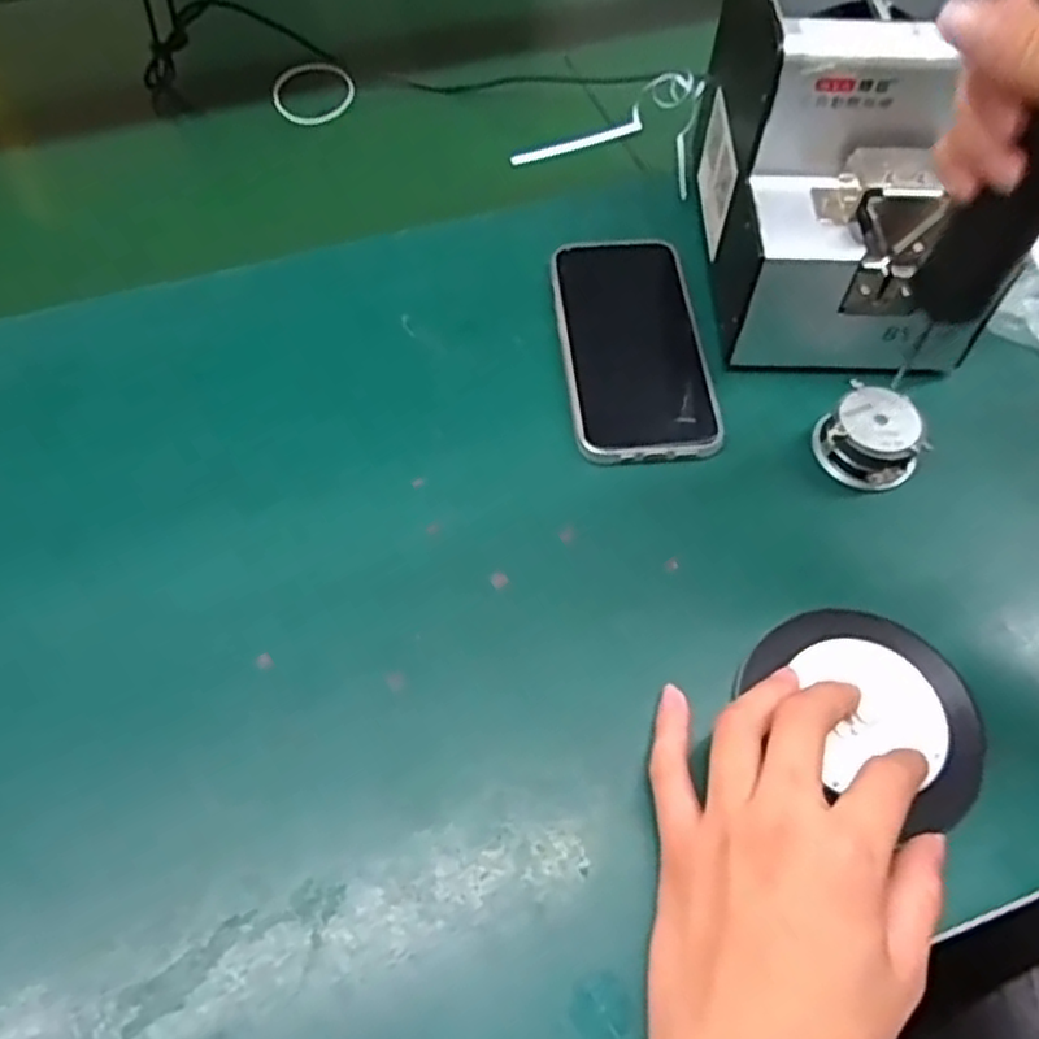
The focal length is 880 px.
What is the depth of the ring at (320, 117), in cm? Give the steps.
Edges: (271, 94), (355, 94)
True size across the line of sight: about 5.9 cm
Size in the image = 355 - 271 = 84 px
Distance = focal length * true size / size in the image = 880 * 5.9 / 84 = 61.8 cm
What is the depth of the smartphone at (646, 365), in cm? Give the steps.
Edges: (616, 242), (653, 460)
True size across the line of sight: about 11.9 cm
Size in the image = sqrt((653 - 616)^2 + (460 - 242)^2) = 221 px
Distance = focal length * true size / size in the image = 880 * 11.9 / 221 = 47.4 cm
